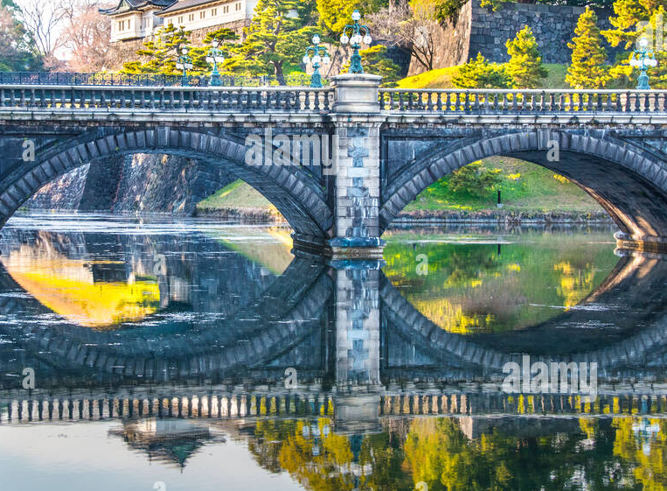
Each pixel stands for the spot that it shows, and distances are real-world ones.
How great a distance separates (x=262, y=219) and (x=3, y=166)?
108 feet

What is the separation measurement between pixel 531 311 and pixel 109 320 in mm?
9440

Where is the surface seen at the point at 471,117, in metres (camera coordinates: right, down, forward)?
(4.94, -4.58, 38.14)

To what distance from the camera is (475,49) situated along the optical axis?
69304mm

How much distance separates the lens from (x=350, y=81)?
36.8 meters

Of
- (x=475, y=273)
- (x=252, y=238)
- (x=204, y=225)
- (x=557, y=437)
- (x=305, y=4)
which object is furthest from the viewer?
(x=305, y=4)

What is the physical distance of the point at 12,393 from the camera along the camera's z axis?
14669 millimetres

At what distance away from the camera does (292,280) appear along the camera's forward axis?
31.4 meters

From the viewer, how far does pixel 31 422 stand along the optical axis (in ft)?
43.5

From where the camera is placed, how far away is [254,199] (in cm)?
7060

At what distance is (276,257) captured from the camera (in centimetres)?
3964

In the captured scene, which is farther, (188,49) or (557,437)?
(188,49)

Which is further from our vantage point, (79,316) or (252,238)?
(252,238)

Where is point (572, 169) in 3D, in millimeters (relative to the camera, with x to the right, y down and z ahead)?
(9772, -3129, 43908)

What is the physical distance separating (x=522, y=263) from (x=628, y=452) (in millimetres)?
25698

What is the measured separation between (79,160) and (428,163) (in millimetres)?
12320

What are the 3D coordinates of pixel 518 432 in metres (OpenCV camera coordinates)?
(2.21, 2.23, 12.92)

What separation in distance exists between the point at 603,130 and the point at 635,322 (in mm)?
17686

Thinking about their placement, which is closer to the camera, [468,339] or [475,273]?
[468,339]

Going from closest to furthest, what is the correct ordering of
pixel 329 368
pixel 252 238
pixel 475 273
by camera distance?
pixel 329 368 < pixel 475 273 < pixel 252 238

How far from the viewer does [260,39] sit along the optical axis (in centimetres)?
7324

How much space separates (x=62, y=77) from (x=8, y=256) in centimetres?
698

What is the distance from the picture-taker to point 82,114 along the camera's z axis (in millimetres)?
35396
